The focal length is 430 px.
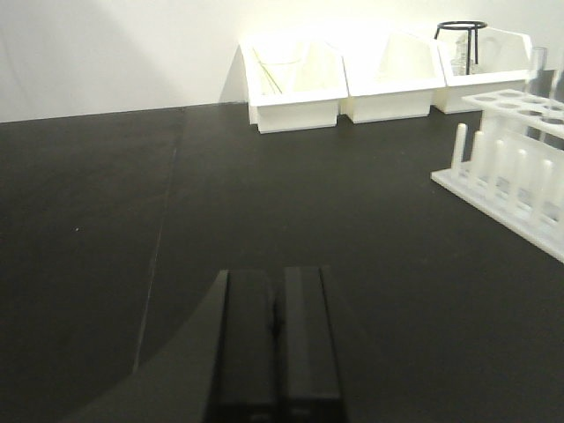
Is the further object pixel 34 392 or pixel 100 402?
pixel 34 392

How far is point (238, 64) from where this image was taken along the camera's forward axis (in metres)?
0.867

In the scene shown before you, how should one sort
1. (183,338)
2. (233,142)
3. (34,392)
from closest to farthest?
(183,338) < (34,392) < (233,142)

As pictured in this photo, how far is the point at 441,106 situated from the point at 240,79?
0.389 m

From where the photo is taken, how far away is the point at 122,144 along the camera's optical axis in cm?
71.5

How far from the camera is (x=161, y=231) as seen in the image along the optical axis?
0.469m

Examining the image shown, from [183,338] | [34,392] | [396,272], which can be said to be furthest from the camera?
[396,272]

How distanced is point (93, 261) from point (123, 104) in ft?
1.728

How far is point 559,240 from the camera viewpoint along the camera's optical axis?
393 mm

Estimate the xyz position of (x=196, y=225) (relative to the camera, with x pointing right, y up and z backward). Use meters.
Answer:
(-0.083, -0.036, -0.476)

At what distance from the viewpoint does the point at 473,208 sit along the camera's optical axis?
0.469 m

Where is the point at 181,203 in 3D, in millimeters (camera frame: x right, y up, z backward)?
(-110, -13, -522)

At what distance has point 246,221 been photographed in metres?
0.475

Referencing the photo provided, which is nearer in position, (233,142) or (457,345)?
(457,345)

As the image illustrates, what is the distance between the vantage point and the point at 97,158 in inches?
26.28

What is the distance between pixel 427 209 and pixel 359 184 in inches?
3.62

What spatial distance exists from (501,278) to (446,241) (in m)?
0.064

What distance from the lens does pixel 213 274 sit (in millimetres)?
398

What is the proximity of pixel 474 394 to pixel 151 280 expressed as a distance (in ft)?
0.884

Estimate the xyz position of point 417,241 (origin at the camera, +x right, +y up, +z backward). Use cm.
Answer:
(14.1, -4.7, -42.4)

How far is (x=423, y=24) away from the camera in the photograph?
880 mm

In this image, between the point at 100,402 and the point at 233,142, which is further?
the point at 233,142

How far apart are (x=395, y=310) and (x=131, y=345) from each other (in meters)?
0.204
